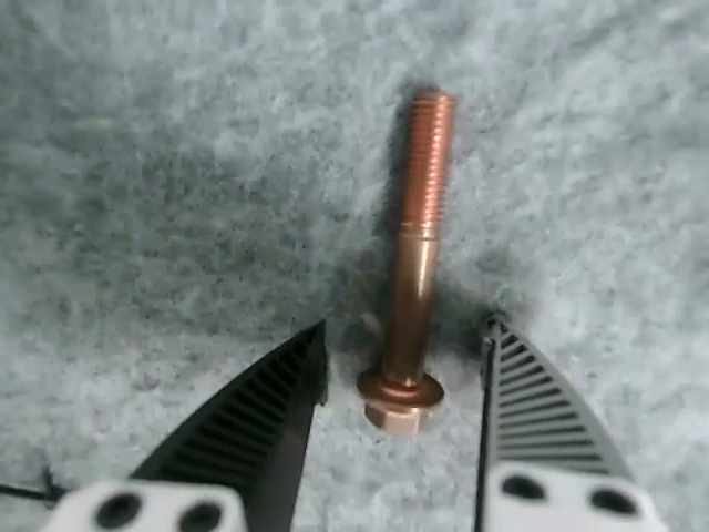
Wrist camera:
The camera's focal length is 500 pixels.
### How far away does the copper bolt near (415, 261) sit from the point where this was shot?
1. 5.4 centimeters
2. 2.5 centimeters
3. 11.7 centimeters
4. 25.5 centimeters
3

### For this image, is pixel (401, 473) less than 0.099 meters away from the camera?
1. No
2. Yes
1

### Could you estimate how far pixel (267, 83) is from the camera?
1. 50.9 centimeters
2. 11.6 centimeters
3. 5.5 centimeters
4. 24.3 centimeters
2

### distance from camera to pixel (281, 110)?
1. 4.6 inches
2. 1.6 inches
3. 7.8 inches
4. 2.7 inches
1

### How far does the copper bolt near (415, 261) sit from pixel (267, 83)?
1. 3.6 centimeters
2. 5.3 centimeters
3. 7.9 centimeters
2

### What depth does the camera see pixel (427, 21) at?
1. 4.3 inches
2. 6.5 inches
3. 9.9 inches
1

